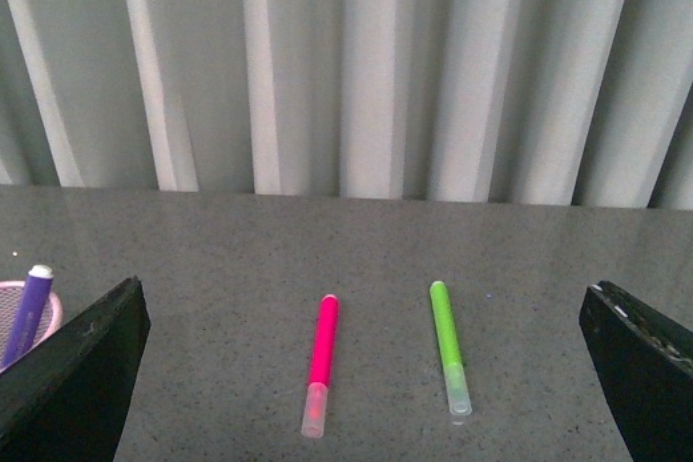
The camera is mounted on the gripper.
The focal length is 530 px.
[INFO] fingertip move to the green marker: Right 102 mm, then down 261 mm, then forward 227 mm.
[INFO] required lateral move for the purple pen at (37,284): Left.
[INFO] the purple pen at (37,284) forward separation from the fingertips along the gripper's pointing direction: 155 mm.
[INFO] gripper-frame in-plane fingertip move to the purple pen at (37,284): Left 166 mm, then down 135 mm.
